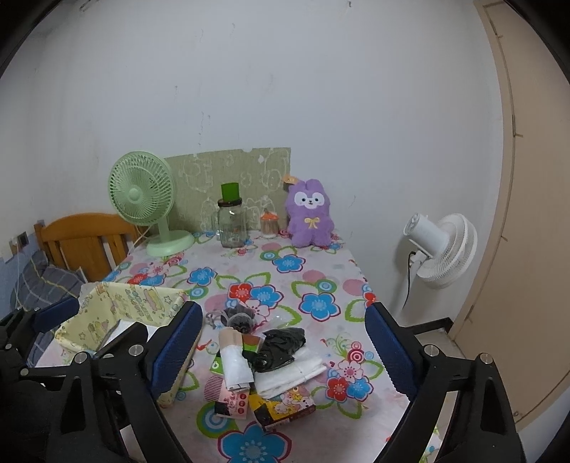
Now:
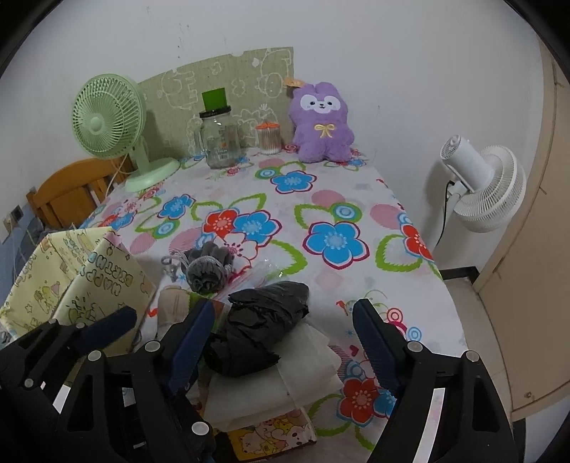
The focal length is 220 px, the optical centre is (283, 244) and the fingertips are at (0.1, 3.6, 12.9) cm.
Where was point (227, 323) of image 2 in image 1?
[264, 345]
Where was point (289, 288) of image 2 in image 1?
[294, 329]
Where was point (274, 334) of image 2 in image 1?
[291, 348]
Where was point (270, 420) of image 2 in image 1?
[290, 394]
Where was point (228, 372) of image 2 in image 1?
[270, 366]
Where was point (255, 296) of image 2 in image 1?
[278, 332]
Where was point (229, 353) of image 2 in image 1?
[271, 356]
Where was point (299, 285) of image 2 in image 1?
[299, 329]
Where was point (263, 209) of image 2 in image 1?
[270, 283]
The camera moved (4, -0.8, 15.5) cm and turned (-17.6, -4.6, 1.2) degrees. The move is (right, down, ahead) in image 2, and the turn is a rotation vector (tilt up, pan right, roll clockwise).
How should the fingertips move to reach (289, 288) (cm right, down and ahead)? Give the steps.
In image 1: (294, 329)
Lens distortion: too large to triangulate
Estimated depth: about 17.4 cm
Right of the camera = (x - centre x) * depth / focal length = (289 - 283) * 17.4 / 220 = 0.5 cm
Down from the camera = (y - centre y) * depth / focal length = (288 - 244) * 17.4 / 220 = 3.5 cm
Offset = (right, down, depth) - fingertips = (0.5, 3.5, 17.4) - (0.1, 3.6, 12.9) = (0.4, -0.1, 4.5) cm
Between the fingers? no
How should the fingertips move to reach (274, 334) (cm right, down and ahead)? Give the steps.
In image 1: (291, 348)
Lens distortion: too large to triangulate
Estimated depth: about 12.7 cm
Right of the camera: about -0.5 cm
Down from the camera: about 5.5 cm
Offset = (right, down, depth) - fingertips = (-0.5, 5.5, 12.7) - (0.1, 3.6, 12.9) = (-0.6, 1.9, -0.2) cm
Between the fingers? maybe
